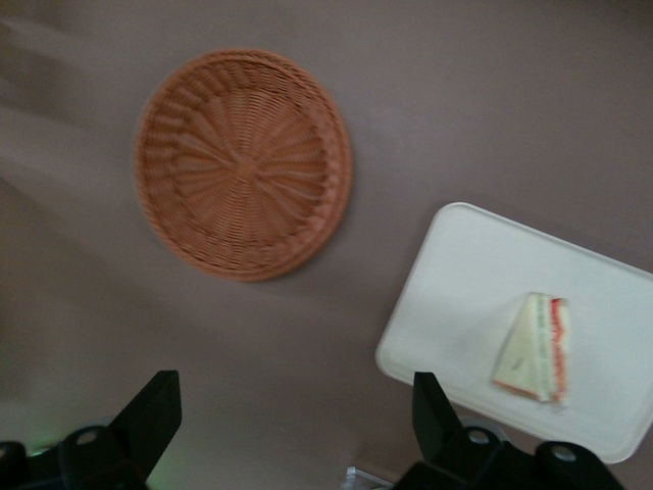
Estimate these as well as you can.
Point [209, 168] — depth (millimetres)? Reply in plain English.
Its depth is about 555 mm.
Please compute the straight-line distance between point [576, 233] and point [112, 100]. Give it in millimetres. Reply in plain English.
That's roughly 672 mm.
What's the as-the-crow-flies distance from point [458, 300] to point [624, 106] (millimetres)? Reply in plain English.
Looks like 317 mm.
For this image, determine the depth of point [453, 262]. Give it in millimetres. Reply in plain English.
543 mm from the camera.
